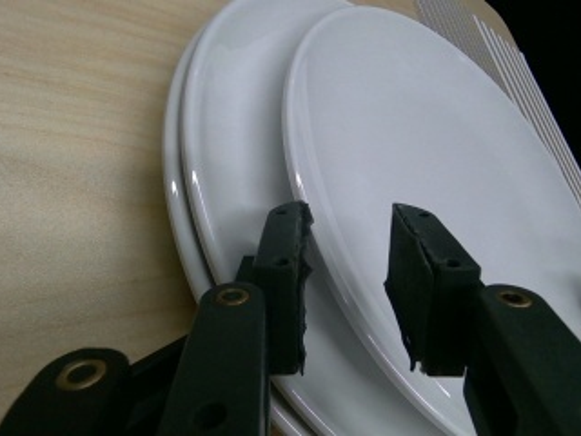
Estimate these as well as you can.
How far is the surface at <46, 37> located from the top plate seen at <440, 153>?
=> 17 cm
How much larger is the depth of the top plate seen at <440, 153> than that of the surface at <463, 284>?
=> 13 cm
Depth estimate for the surface at <142, 208>, please.
=> 11 cm
